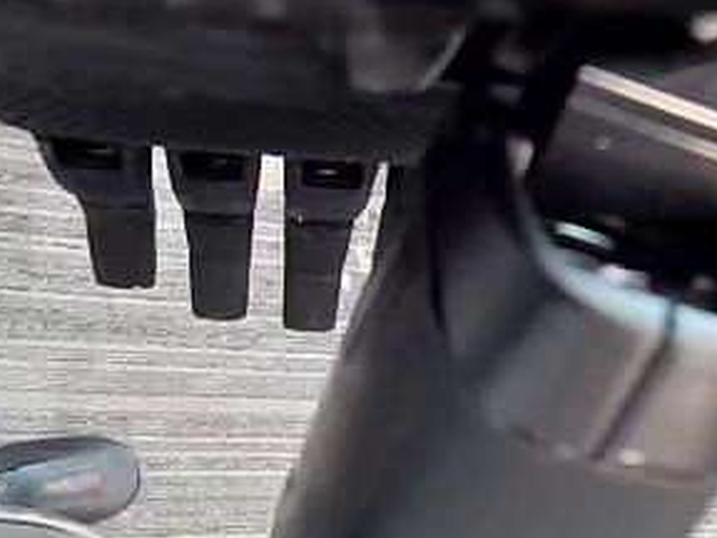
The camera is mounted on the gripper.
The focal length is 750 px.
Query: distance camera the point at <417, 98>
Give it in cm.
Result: The point at <417, 98> sits about 6.4 cm away.
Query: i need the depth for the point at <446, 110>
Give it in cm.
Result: That's 6.6 cm.
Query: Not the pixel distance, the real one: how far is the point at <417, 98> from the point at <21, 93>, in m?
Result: Approximately 0.035 m.
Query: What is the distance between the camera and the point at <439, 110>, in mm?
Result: Looks like 68 mm.
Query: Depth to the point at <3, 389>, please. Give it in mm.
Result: That's 585 mm.
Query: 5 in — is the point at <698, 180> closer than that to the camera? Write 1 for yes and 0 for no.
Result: 1
